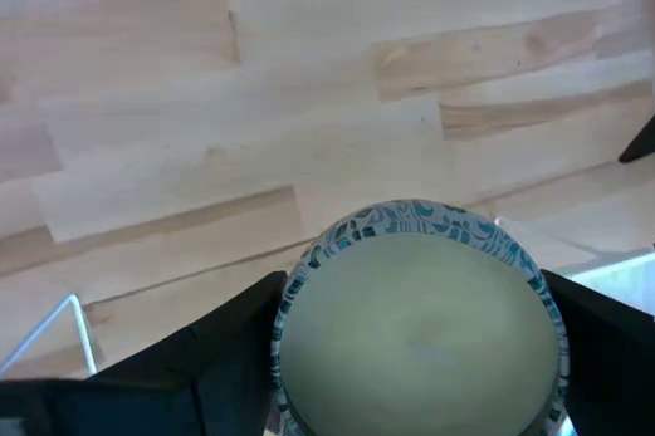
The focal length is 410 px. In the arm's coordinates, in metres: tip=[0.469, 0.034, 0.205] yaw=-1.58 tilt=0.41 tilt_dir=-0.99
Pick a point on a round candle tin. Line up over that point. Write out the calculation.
Round candle tin: pixel (419, 346)
Going straight down, the gripper lands at: (417, 295)
Offset right in the picture ≈ -0.009 m
Offset up in the picture ≈ -0.003 m
Picture right, in the arm's axes = (cos(yaw), sin(yaw)) = (cos(-1.58), sin(-1.58)) = (-0.009, -1.000)
Picture up, in the arm's axes = (-sin(yaw), cos(yaw)) = (1.000, -0.009)
Move = offset right × picture right + offset up × picture up = -0.009 × (-0.009, -1.000) + (-0.003) × (1.000, -0.009) = (-0.003, 0.009) m
New position = tip + move = (0.469, 0.034) + (-0.003, 0.009) = (0.466, 0.043) m
Distance to move = √((-0.003)² + 0.009²) = 0.009 m
Lined up before moving (within 0.02 m)? 0.009 < 0.02, so yes
